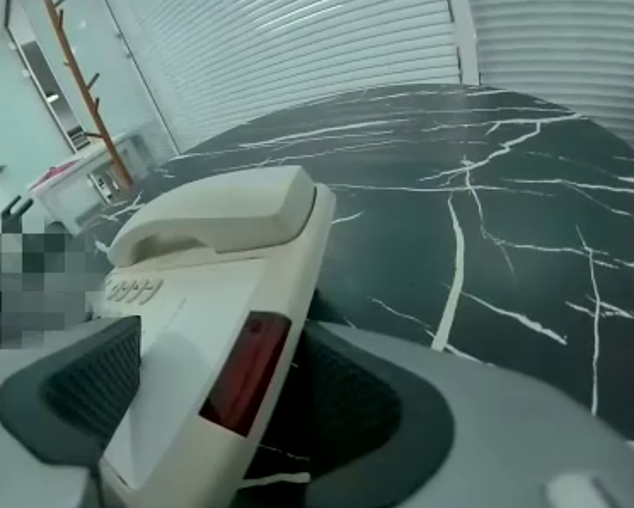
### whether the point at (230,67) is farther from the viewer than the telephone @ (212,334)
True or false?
True.

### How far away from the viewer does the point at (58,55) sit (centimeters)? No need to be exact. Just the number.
78

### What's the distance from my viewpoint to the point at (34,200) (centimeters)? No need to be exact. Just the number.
71

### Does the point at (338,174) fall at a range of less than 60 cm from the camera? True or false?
True.

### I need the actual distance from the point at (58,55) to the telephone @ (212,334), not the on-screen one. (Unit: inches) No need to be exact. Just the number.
86

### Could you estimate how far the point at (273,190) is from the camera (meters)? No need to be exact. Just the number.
0.10

